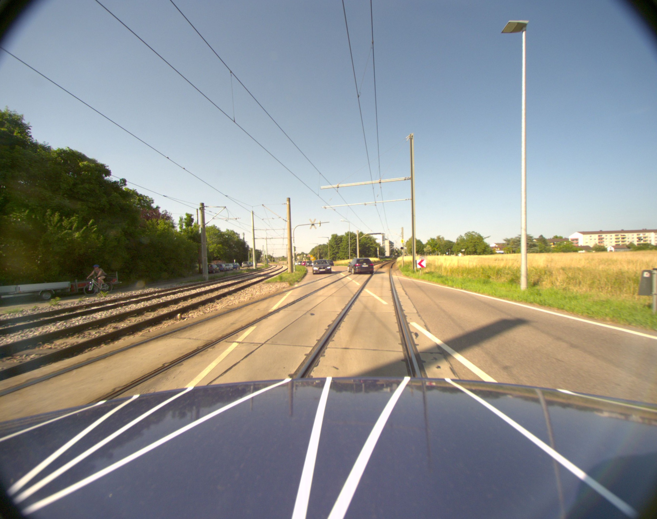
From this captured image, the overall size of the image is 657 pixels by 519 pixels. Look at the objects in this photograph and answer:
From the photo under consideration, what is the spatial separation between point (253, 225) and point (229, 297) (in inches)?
1332

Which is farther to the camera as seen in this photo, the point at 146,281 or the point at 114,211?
the point at 146,281

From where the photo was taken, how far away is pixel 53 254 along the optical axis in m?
13.8

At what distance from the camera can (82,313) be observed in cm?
917

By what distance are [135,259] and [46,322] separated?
1621cm

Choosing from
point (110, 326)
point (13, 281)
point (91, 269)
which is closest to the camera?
point (110, 326)

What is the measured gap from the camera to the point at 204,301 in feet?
35.2

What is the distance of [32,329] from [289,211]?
17750 mm

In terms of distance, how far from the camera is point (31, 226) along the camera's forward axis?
13.6 meters

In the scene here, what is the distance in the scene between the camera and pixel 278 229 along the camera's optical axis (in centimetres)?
4382

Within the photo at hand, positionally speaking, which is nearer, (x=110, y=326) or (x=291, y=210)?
(x=110, y=326)

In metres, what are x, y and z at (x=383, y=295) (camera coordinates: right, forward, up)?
(2.15, 9.29, -1.34)

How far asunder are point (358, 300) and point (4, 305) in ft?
59.9

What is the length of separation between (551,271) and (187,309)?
13.8 metres

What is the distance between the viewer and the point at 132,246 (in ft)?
70.8

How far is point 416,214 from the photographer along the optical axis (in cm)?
1769

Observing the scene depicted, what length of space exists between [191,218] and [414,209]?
34.1 m

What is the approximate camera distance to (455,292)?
29.6ft

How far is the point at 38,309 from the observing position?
10.4 m

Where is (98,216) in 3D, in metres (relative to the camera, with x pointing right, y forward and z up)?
(-17.91, 17.88, 3.56)

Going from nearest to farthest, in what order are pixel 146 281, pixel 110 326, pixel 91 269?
pixel 110 326, pixel 91 269, pixel 146 281

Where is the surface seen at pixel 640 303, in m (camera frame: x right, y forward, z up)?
(7.06, 5.25, -0.95)

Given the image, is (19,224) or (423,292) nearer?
(423,292)
